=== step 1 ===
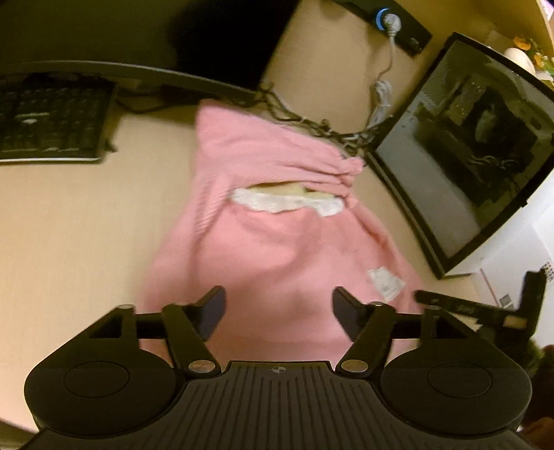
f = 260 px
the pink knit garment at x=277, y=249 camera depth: 27.2 centimeters.
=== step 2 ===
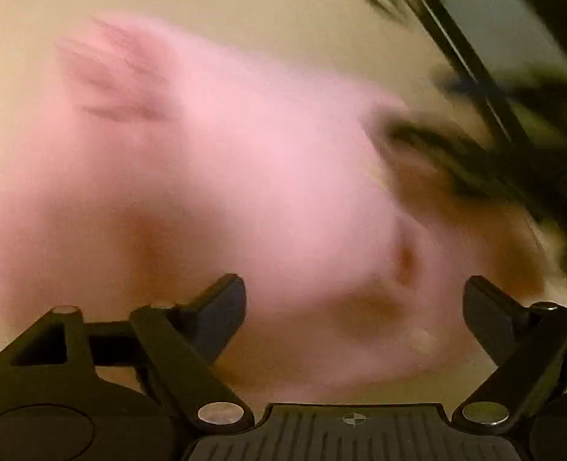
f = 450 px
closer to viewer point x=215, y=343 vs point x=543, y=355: Point x=543, y=355.
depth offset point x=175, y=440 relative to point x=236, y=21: -25.9 centimeters.
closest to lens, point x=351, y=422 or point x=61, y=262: Point x=351, y=422.
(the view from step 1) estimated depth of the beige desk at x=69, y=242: 19.0 centimeters.
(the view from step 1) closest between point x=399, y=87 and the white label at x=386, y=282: The white label at x=386, y=282.
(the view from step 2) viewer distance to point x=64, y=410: 6.6 centimeters.
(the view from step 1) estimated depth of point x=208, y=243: 25.5 centimeters.
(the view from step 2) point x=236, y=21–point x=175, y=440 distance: 32.3 centimeters.
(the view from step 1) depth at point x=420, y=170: 49.3 centimeters.
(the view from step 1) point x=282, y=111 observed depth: 54.3 centimeters.
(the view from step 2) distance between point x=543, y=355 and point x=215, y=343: 8.0 centimeters.
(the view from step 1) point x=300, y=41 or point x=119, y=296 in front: Point x=119, y=296.
